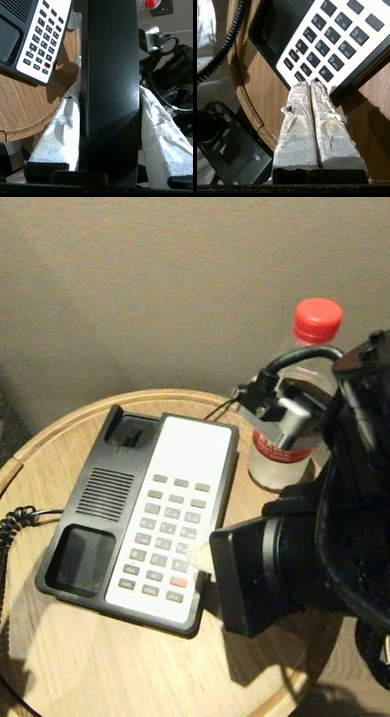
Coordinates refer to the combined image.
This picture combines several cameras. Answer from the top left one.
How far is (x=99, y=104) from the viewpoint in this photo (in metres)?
0.093

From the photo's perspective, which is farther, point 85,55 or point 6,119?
point 6,119

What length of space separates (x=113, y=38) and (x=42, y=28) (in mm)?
236

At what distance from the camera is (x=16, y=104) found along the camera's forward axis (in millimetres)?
308

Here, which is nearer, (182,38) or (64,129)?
(64,129)

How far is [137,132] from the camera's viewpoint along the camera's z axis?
94 millimetres

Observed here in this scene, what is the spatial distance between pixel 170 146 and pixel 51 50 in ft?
0.955

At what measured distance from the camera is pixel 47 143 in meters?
0.071

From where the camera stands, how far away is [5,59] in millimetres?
246

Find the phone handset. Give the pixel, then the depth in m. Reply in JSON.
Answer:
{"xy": [110, 67], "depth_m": 0.095}

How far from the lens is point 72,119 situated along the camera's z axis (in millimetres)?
83

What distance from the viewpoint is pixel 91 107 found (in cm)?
9.2

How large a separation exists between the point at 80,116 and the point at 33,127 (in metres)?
0.279

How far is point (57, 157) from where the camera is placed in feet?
0.215

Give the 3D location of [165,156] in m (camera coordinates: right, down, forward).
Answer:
(0.026, 0.023, 0.067)

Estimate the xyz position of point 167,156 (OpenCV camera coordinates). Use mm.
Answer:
(27, 23, 67)

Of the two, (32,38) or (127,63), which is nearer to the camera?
(127,63)

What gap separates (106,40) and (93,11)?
1.7cm
